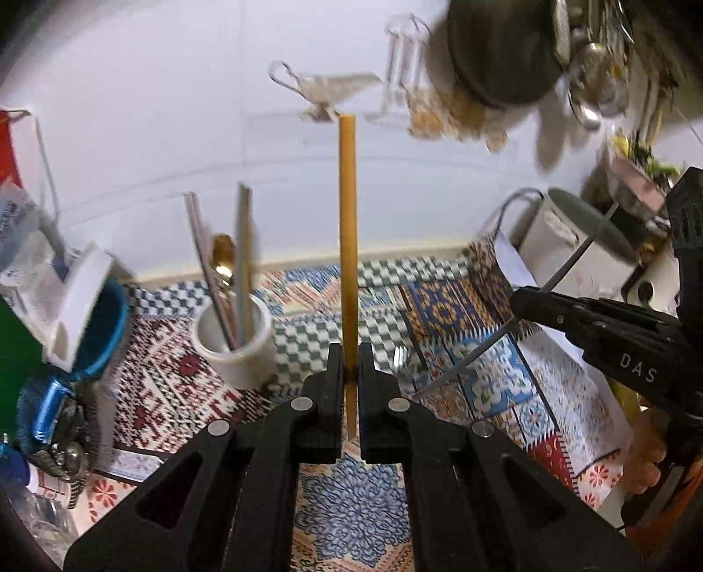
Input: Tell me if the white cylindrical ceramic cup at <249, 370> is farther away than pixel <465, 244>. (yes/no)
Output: No.
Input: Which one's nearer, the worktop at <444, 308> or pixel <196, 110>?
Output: Pixel <196, 110>.
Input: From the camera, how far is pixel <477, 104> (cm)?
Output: Around 30.5 centimetres.
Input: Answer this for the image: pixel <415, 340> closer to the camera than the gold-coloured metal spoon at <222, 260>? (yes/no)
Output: No.
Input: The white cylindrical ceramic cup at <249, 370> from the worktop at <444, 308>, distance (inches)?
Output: Around 12.6 inches.
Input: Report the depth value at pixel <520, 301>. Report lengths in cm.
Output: Around 14.7 centimetres.
